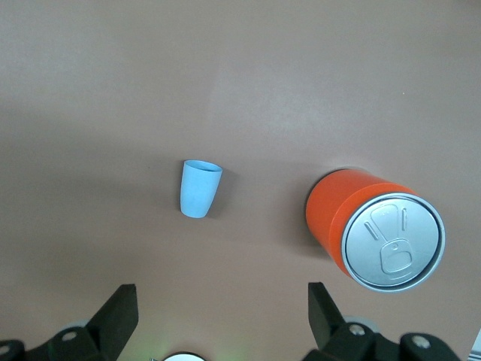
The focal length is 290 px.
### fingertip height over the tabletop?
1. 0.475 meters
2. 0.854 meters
1.

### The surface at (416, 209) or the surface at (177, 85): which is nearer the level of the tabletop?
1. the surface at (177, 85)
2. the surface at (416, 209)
1.

